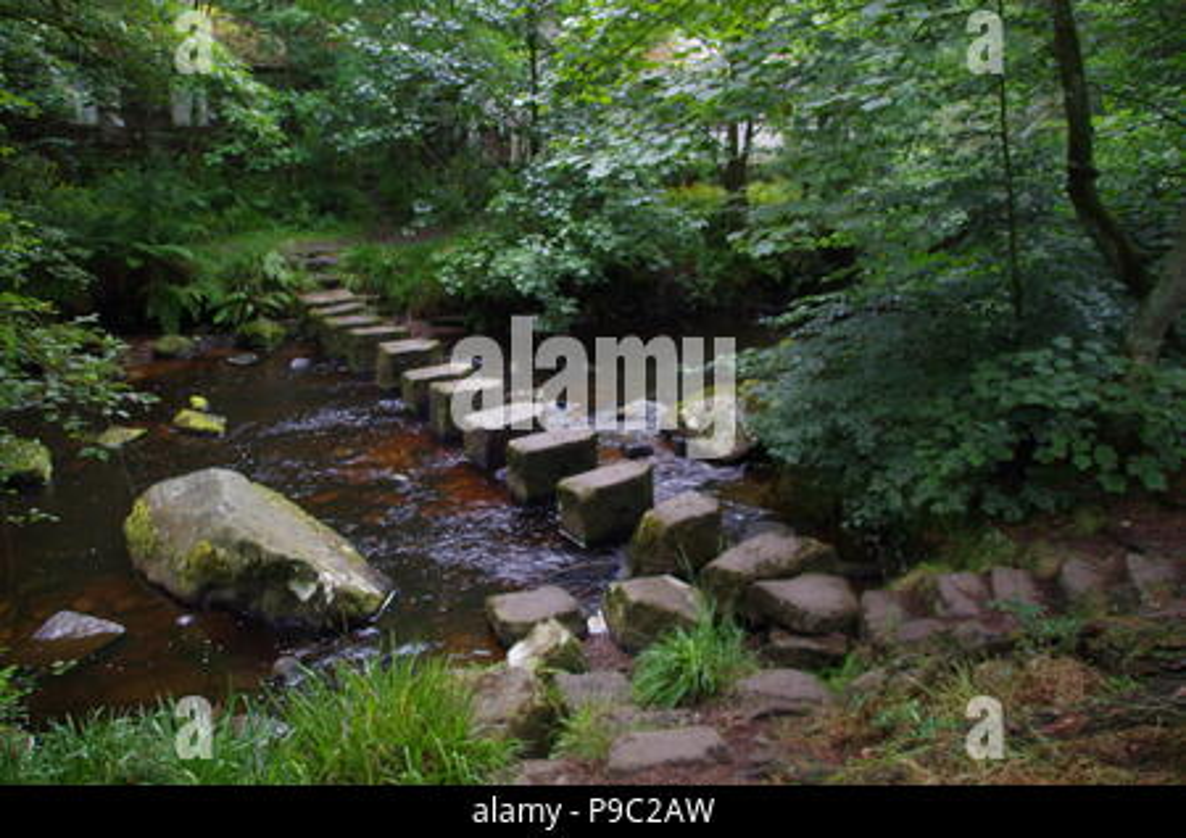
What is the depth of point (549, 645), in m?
3.398
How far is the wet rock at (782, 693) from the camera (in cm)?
275.4
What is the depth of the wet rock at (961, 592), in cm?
310.5
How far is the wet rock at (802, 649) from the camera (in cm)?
323.2
